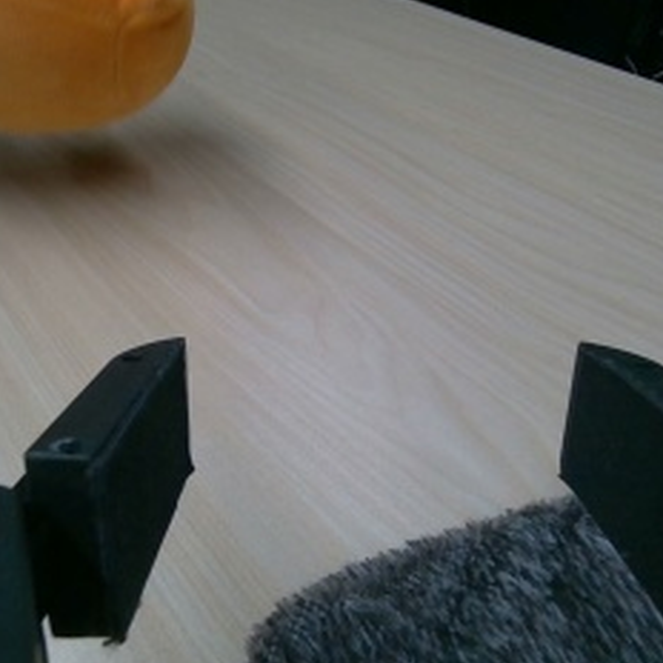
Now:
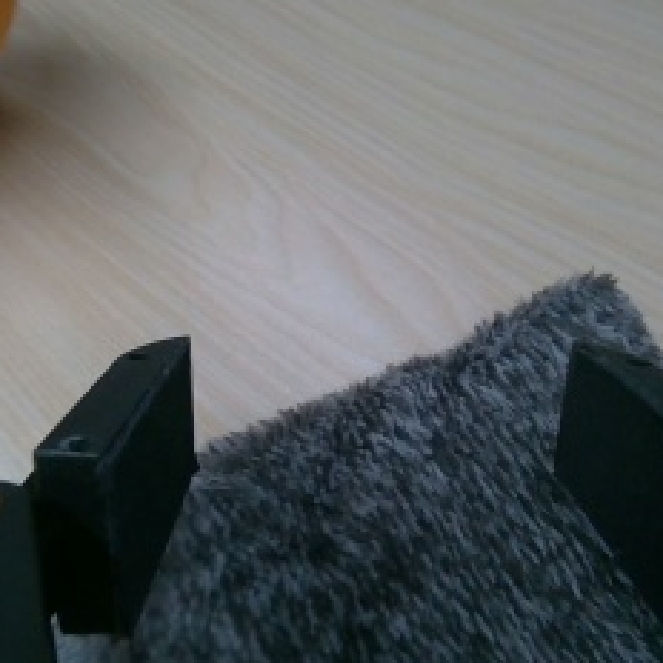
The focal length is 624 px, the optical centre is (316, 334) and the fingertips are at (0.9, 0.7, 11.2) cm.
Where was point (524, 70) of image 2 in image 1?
[603, 233]
